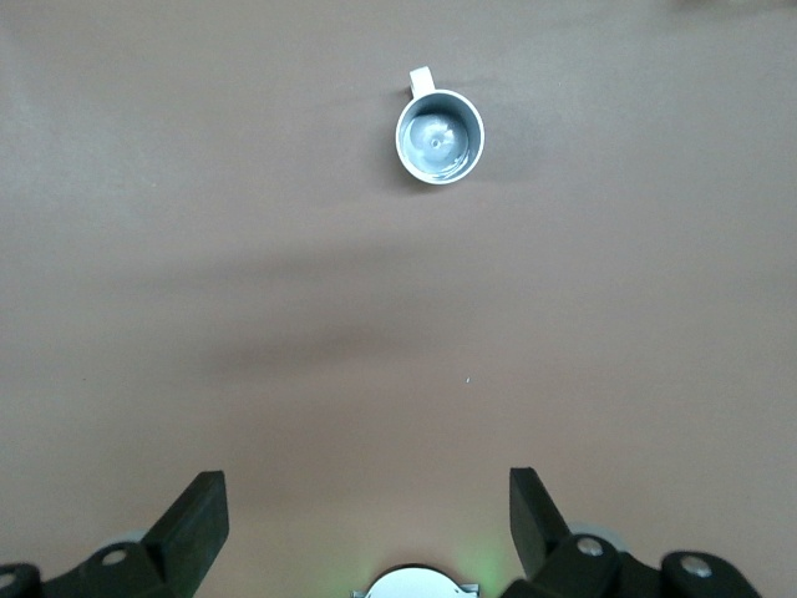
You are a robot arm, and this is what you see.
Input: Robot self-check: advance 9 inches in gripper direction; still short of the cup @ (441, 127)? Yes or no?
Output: Yes.
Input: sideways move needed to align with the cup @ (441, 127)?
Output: Right by 58 millimeters.
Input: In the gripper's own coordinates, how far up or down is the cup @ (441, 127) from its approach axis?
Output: Up by 207 millimeters.
